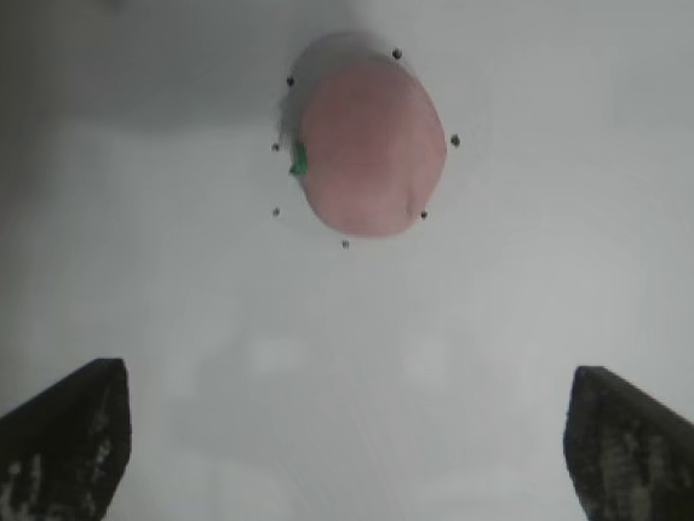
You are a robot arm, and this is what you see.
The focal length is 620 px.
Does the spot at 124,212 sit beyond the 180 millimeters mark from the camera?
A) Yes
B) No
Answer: A)
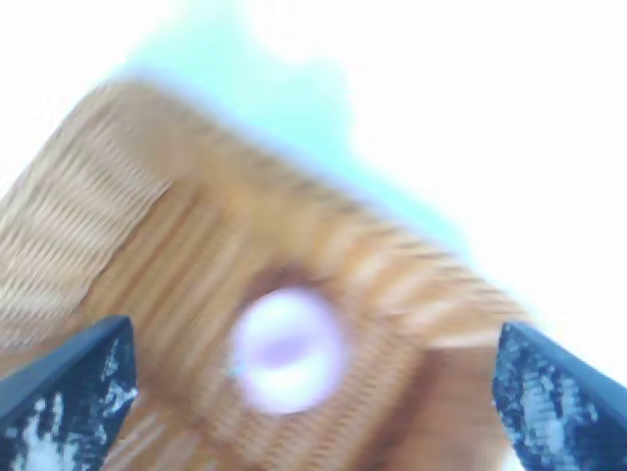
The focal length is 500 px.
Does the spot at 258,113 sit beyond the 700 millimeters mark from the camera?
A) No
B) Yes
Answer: A)
